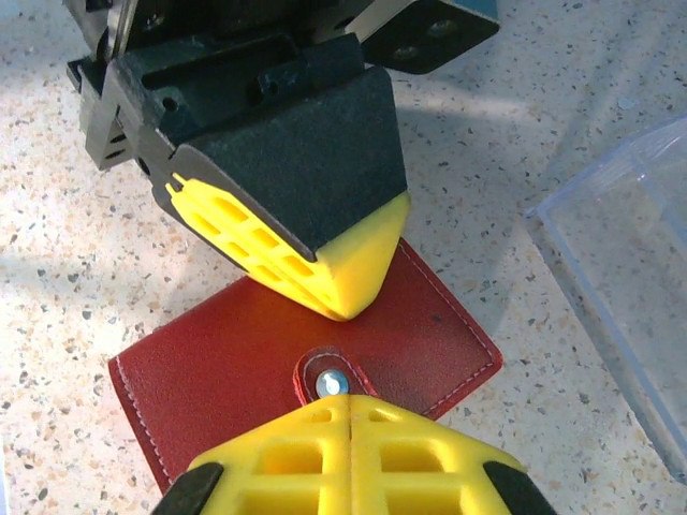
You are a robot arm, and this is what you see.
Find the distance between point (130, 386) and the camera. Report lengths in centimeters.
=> ~12.5cm.
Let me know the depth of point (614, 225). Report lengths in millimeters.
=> ~169mm.
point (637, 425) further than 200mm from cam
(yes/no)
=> No.
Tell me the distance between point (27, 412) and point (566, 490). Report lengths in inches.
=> ~7.1in.
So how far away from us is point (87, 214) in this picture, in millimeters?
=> ~169mm.
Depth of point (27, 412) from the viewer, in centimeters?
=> ~14.1cm.
